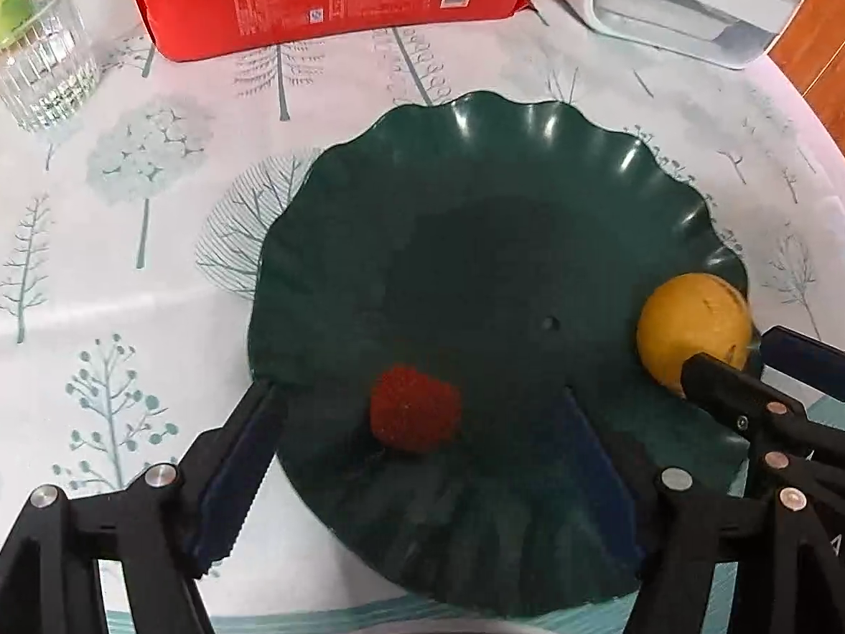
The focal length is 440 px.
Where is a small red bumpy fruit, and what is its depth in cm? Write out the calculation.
Position in the image: (415, 411)
Edge pixels: (370, 398), (459, 423)
Apparent span = √((459 - 370)² + (423 - 398)²) = 92 px
True span ≈ 3.2 cm
Depth = focal length · true span / apparent span = 440 · 3.2 / 92 = 15.3 cm
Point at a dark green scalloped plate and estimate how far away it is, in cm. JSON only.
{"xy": [489, 190], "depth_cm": 21.3}
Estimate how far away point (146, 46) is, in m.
0.262
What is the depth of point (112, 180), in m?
0.206
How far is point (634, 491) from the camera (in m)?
0.071
